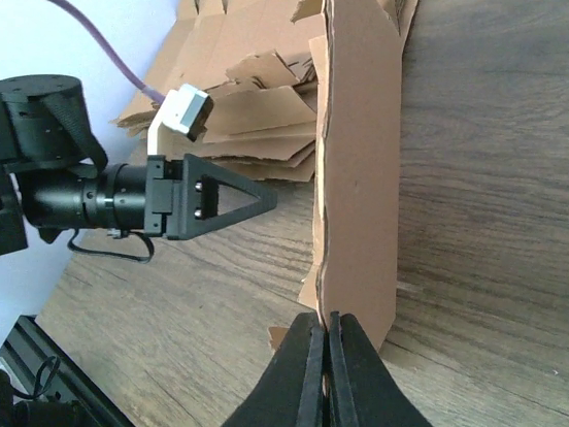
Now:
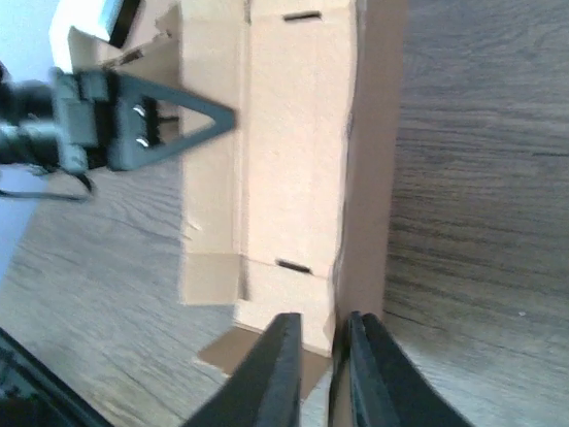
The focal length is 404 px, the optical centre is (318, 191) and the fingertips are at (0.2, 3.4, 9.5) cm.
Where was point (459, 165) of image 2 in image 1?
[500, 226]
